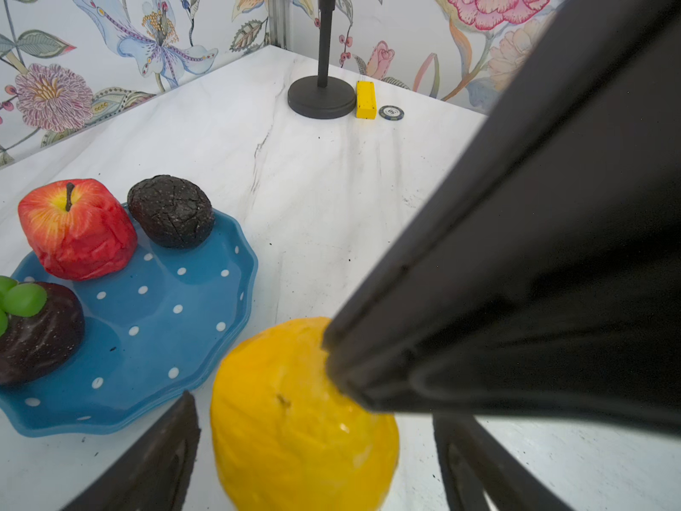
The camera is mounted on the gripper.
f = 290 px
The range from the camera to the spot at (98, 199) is 201 mm.
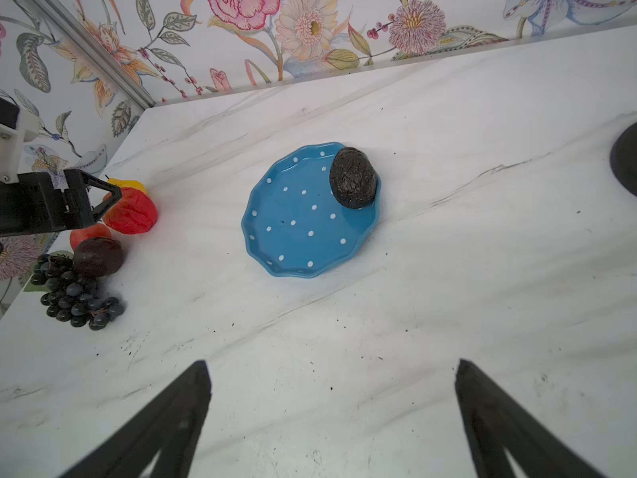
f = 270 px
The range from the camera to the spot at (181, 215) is 477 mm.
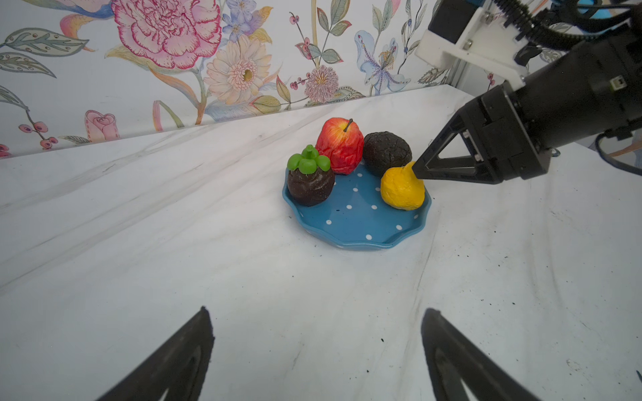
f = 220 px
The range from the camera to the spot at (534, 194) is 347 mm.
